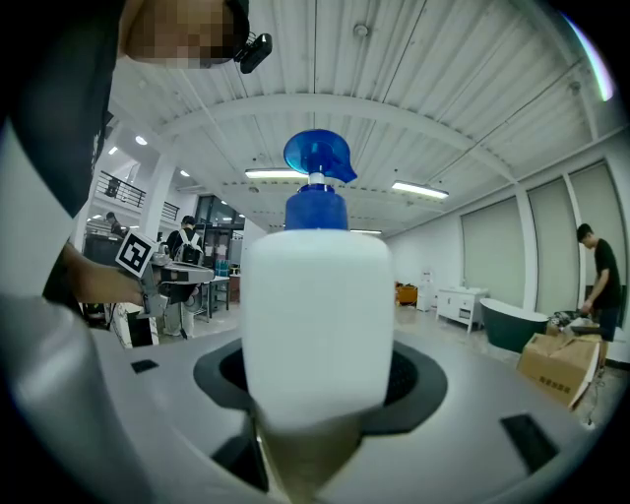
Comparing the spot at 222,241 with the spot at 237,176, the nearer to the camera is the spot at 237,176.
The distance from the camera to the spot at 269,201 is 392 centimeters.
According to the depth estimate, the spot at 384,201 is 304 centimeters from the camera.
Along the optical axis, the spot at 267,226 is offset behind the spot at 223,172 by 408 centimeters.
